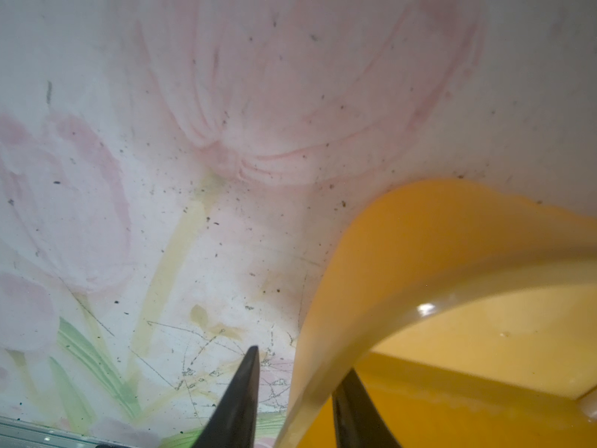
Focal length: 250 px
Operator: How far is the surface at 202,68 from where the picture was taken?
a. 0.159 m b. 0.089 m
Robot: b. 0.089 m
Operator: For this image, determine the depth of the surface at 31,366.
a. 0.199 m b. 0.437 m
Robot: a. 0.199 m
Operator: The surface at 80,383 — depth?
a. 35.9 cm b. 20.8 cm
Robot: b. 20.8 cm
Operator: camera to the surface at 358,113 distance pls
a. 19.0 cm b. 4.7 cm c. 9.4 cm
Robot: c. 9.4 cm
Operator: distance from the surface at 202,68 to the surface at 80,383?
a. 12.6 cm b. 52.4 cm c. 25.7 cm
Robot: c. 25.7 cm
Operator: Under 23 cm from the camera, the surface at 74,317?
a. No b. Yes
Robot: b. Yes
